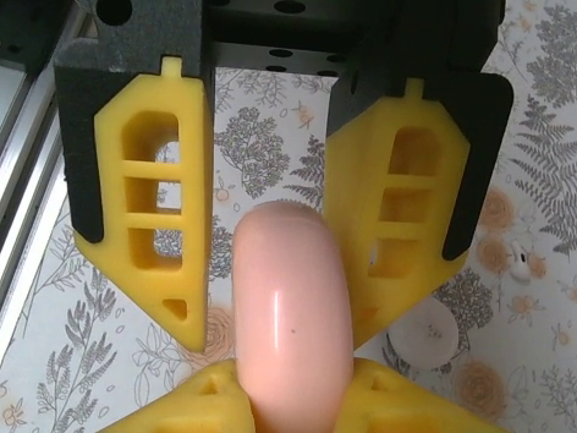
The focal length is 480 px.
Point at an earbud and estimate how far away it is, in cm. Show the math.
Pixel: (520, 268)
Edge pixels: (520, 245), (520, 281)
Size in pixels = 281 − 245 = 36 px
Actual size ≈ 3.0 cm
Distance = focal length × actual size / size in pixels = 480 × 3.0 / 36 = 40.0 cm
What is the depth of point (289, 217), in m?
0.086
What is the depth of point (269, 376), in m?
0.074
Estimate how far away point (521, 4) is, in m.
0.503
